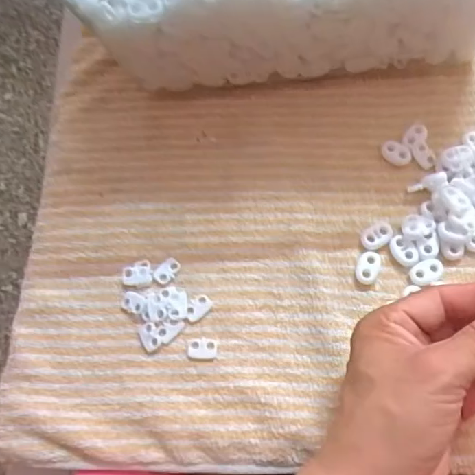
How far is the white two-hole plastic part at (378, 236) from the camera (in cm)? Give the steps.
Opposite edges: (361, 244), (392, 226)
Real span ≈ 2.4 cm
Span in the image = sqrt((392 - 361)^2 + (244 - 226)^2) = 36 px
Focal length ≈ 510 px
Depth = focal length * real span / span in the image = 510 * 2.4 / 36 = 34.0 cm
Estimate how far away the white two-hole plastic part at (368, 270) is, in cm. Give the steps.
Opposite edges: (368, 251), (368, 285)
Real span ≈ 2.3 cm
Span in the image = 285 - 251 = 34 px
Depth = focal length * real span / span in the image = 510 * 2.3 / 34 = 34.5 cm
